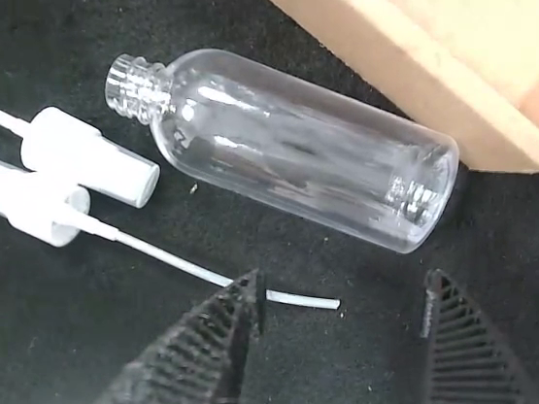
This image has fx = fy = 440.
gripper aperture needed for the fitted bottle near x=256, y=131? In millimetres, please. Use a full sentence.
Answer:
A gripper closing on the fitted bottle near x=256, y=131 needs an opening of about 41 millimetres.
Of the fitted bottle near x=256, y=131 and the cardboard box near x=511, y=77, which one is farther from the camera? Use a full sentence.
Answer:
Given the cardboard box near x=511, y=77 and the fitted bottle near x=256, y=131, the farther one from the lens is the cardboard box.
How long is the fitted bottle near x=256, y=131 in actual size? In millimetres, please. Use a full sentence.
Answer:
The maximum extent of the fitted bottle near x=256, y=131 is roughly 112 millimetres.
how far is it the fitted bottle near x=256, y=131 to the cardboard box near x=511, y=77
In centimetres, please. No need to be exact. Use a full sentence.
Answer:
Going straight from the fitted bottle near x=256, y=131 to the cardboard box near x=511, y=77 covers 10 centimetres.
